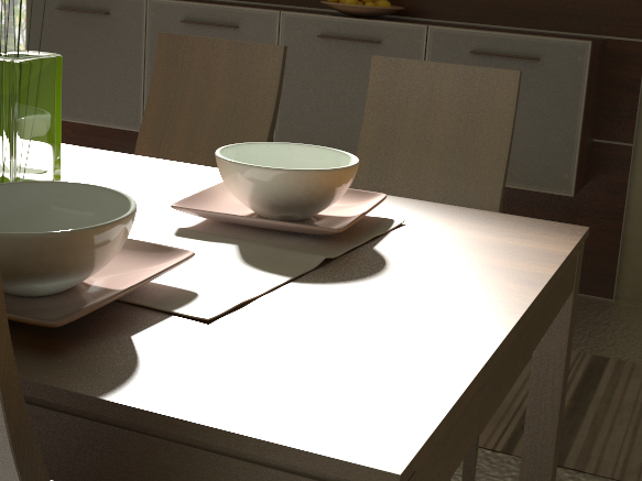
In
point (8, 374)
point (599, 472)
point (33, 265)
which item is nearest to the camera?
point (8, 374)

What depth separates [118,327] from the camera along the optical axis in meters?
1.12

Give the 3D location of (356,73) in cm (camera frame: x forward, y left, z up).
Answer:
(375, -14, 65)

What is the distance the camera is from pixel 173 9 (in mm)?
4021

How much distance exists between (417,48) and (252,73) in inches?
54.5

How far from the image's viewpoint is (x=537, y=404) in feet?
5.79

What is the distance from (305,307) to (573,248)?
557 mm

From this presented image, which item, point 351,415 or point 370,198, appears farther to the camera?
point 370,198

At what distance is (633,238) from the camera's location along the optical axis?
3825 mm

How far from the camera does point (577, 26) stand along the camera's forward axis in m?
3.69

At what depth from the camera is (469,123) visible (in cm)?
219

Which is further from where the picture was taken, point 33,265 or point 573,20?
point 573,20

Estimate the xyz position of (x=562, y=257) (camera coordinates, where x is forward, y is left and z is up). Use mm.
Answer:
(1515, -379, -27)

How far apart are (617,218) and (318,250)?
2619 mm

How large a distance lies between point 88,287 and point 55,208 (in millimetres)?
141

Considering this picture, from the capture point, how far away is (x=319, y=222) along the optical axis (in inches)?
62.0

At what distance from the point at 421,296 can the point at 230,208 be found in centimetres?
45

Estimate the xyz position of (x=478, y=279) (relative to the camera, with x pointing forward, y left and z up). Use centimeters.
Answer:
(138, -22, -5)

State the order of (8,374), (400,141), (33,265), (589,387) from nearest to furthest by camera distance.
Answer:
1. (8,374)
2. (33,265)
3. (400,141)
4. (589,387)

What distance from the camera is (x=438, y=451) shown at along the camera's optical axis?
971 millimetres

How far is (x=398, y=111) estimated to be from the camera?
2244 mm

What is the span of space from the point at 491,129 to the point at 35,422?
4.63 ft

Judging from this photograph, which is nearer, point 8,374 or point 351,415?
point 8,374
